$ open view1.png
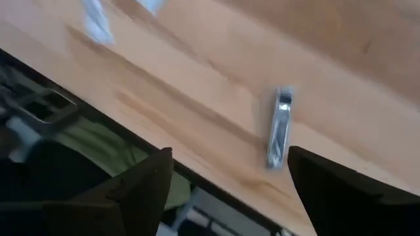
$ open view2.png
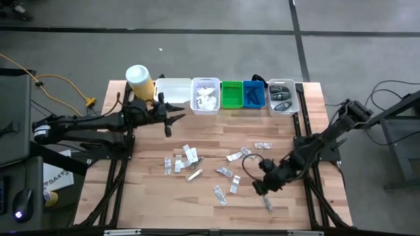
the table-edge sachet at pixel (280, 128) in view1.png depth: 181 mm
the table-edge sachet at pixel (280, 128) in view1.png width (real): 16 mm
